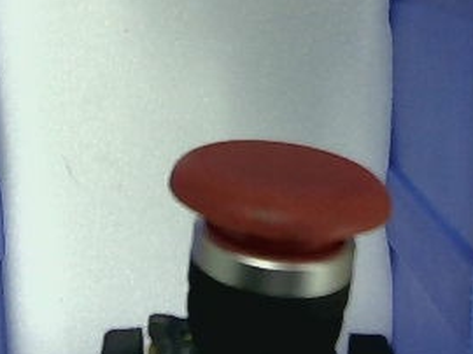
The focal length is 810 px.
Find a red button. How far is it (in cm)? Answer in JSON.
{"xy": [272, 198], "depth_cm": 12.5}
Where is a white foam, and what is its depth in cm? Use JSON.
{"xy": [179, 4], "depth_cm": 34.1}
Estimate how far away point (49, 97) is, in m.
0.347
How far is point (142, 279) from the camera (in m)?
0.360
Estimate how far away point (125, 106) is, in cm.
34.8
